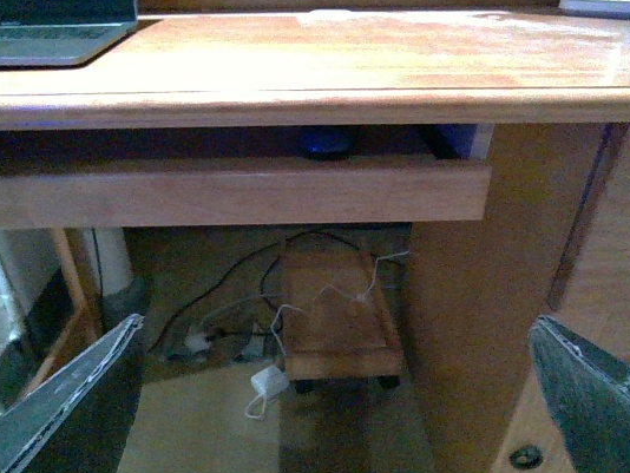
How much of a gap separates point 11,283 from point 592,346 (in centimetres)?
118.5

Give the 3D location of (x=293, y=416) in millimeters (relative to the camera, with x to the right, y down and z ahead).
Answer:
(-50, 408, 1065)

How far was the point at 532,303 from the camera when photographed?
0.52 meters

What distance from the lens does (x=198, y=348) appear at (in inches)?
48.28

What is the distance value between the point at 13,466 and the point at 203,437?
3.499ft

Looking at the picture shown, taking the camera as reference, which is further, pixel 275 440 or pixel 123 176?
pixel 275 440

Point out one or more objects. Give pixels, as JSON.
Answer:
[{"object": "wheeled wooden board", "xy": [338, 319]}]

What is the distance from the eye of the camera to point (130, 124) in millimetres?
328

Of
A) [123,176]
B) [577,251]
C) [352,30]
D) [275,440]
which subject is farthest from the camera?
[275,440]

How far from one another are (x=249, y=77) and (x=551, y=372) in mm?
333

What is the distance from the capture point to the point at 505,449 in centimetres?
62.0

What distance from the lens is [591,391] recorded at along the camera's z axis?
0.09 m

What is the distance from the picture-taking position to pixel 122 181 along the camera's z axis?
0.34m

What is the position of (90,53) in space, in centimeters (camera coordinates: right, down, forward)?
(-20.1, -16.4, 40.8)

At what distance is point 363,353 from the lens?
1.10 metres

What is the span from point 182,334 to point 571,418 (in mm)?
1287

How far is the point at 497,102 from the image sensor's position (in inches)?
13.26

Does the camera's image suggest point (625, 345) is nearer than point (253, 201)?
No
